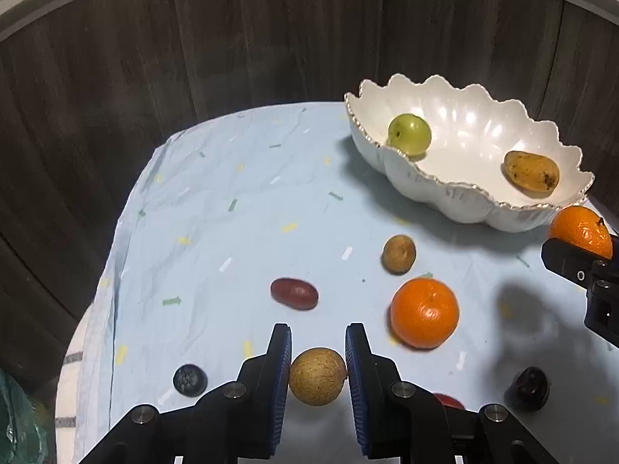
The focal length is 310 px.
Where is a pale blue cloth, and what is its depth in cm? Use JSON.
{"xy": [222, 215], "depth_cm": 27.1}
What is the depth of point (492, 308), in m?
0.20
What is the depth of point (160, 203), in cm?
28.0
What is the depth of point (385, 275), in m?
0.23
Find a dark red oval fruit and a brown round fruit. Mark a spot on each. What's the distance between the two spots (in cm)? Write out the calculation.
Dark red oval fruit: at (294, 292), depth ~ 20.3 cm
Brown round fruit: at (399, 253), depth ~ 21.8 cm
Gap across the image ~ 8.0 cm
Depth gap = 21.8 - 20.3 = 1.5 cm
Straight-line distance = sqrt(gap across the image**2 + depth gap**2) = sqrt(8.0**2 + 1.5**2) = 8.1 cm
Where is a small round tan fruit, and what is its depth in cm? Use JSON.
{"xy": [317, 382], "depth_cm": 10.4}
